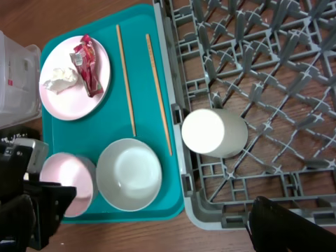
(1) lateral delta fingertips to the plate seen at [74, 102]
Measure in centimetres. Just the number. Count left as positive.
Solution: 14.9
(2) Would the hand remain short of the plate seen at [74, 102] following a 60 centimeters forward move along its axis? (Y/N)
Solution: N
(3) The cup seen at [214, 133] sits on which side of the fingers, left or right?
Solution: right
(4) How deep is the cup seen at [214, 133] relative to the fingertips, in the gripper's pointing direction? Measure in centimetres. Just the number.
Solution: 17.5
